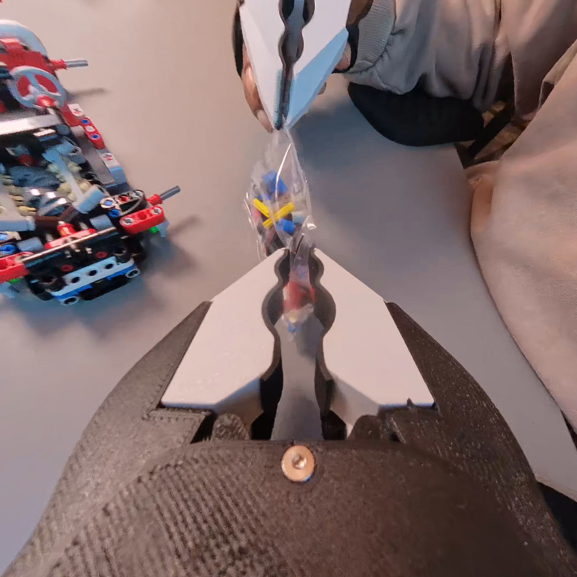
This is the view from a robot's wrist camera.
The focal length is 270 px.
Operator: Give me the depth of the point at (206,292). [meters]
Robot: Approximately 0.178 m
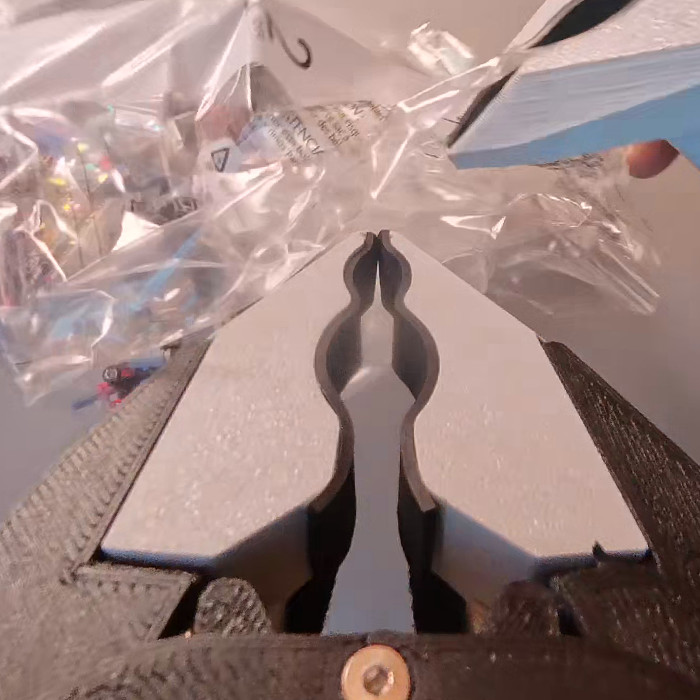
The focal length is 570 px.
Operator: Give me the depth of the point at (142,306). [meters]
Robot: Approximately 0.173 m
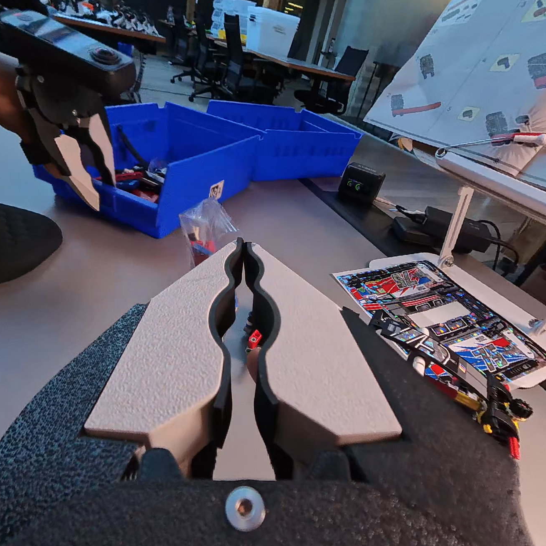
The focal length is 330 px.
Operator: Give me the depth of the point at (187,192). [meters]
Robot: Approximately 0.427 m
